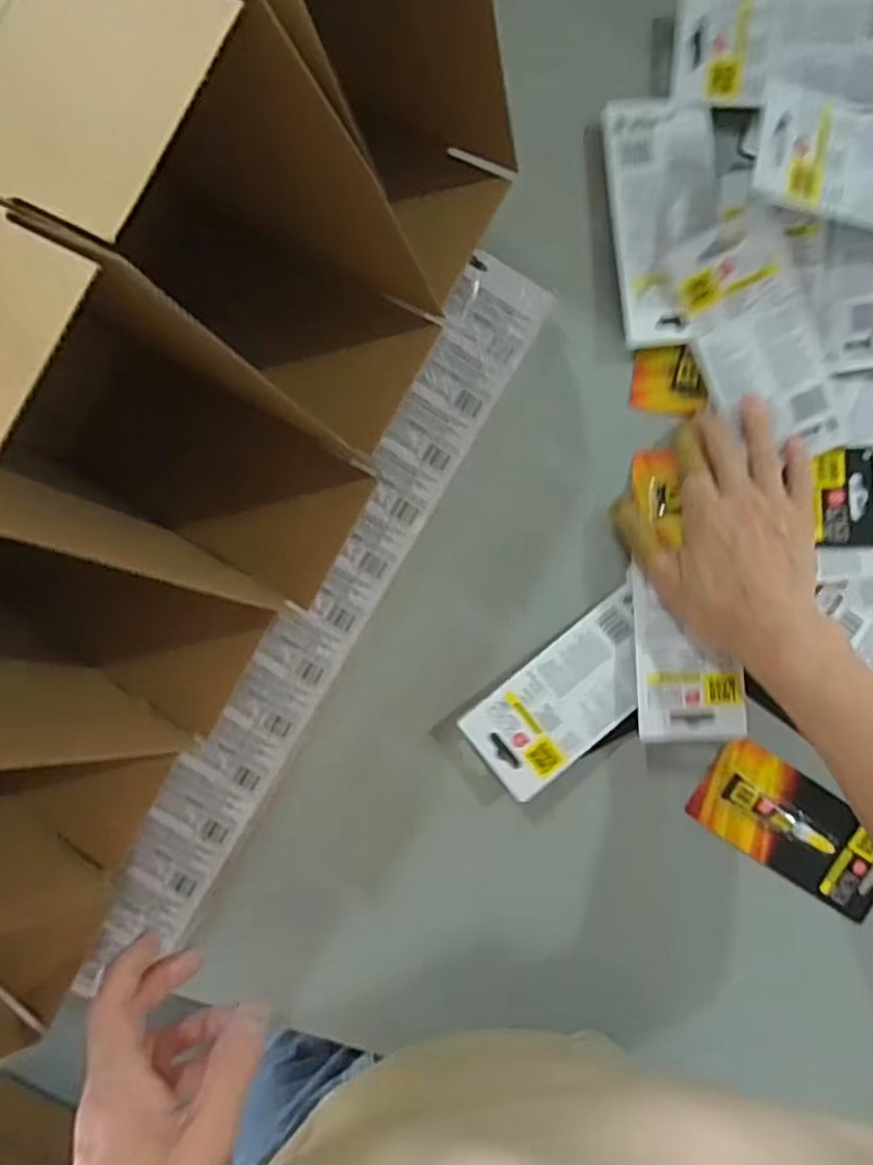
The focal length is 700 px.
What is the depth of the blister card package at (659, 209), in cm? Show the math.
Edge pixels: (655, 100), (678, 343)
Real span ≈ 15.9 cm
Span in pixels = √((678 - 655)² + (343 - 100)²) = 244 px
Distance from the camera = focal length × real span / span in pixels = 700 × 15.9 / 244 = 45.6 cm
